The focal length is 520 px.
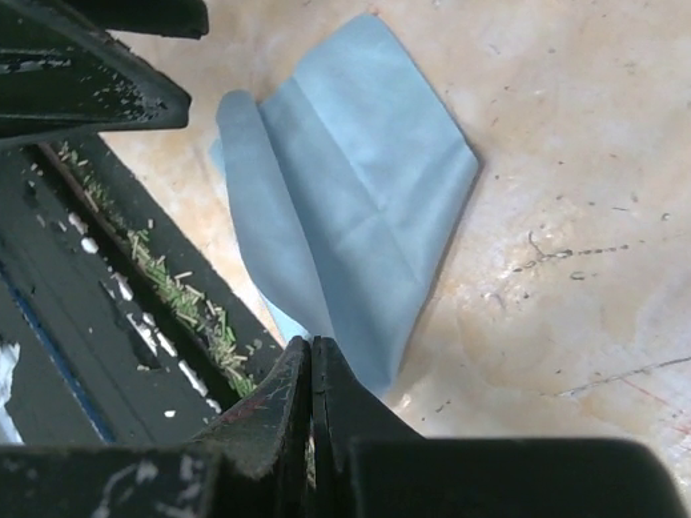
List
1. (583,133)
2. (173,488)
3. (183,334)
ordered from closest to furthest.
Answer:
(173,488), (583,133), (183,334)

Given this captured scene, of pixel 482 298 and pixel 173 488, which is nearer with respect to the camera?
pixel 173 488

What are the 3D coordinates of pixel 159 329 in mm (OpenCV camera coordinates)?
(-86, 33, 237)

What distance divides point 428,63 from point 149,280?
0.555 ft

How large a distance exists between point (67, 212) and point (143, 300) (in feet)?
0.224

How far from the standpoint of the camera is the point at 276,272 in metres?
0.181

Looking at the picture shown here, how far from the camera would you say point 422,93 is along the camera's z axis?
0.181m

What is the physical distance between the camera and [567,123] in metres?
0.161

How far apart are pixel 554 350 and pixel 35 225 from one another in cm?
26.5

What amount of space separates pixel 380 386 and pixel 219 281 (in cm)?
10.0

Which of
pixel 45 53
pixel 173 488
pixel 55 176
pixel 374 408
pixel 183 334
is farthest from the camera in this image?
pixel 55 176

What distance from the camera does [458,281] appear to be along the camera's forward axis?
17.5cm

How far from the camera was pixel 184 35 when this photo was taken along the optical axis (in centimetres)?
19.9

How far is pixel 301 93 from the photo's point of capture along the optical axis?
20.3 cm

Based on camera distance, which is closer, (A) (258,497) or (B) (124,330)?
(A) (258,497)

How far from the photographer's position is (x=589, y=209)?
0.157 m

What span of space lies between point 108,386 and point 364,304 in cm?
14.5

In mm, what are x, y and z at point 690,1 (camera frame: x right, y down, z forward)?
(95, -70, 147)

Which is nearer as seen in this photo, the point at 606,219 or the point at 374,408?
the point at 374,408

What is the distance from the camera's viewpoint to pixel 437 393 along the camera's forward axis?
177 millimetres

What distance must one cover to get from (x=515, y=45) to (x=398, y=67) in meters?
0.039

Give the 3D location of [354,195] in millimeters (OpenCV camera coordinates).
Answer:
(3, -23, 191)

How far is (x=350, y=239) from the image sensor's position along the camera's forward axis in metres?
0.189
